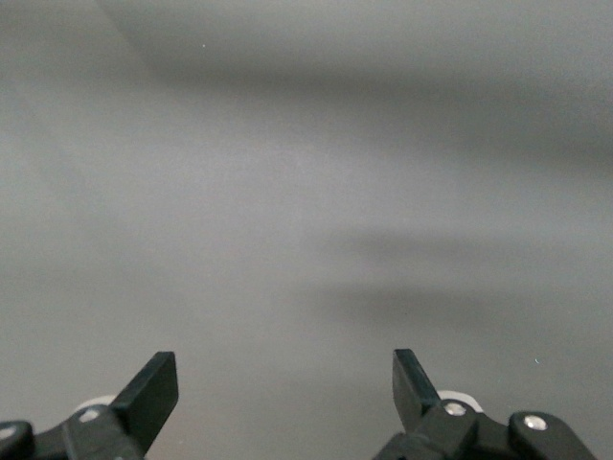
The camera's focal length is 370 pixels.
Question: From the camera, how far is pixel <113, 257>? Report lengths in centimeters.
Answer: The camera is 54.9 centimetres from pixel <113, 257>.

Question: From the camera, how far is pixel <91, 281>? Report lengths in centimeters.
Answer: The camera is 55.8 centimetres from pixel <91, 281>.

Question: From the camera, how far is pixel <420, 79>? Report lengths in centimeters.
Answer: The camera is 46.9 centimetres from pixel <420, 79>.

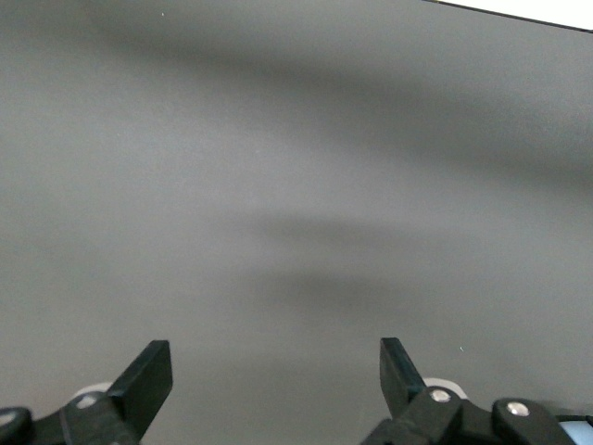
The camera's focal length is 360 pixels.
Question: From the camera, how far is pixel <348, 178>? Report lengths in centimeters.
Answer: The camera is 49.0 centimetres from pixel <348, 178>.

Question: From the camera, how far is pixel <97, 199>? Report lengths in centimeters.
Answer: The camera is 47.2 centimetres from pixel <97, 199>.

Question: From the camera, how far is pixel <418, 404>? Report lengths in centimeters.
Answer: The camera is 10.3 centimetres from pixel <418, 404>.

